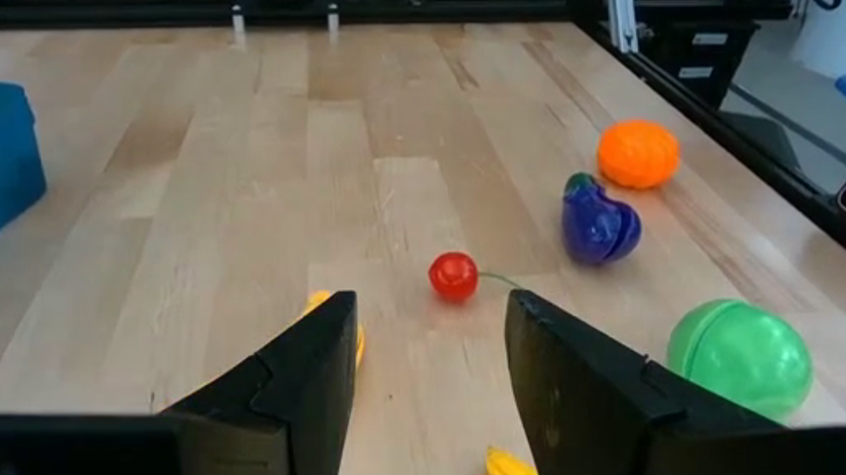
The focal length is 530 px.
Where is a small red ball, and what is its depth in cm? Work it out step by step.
Location: (453, 269)
Edges: (443, 253), (466, 299)
Span in pixels = √((466 - 443)² + (299 - 253)²) = 51 px
True span ≈ 2.5 cm
Distance = focal length × true span / span in pixels = 530 × 2.5 / 51 = 26.0 cm
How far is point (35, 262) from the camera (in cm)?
29.2
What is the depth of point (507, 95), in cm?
47.9
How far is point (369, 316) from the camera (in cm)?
26.6
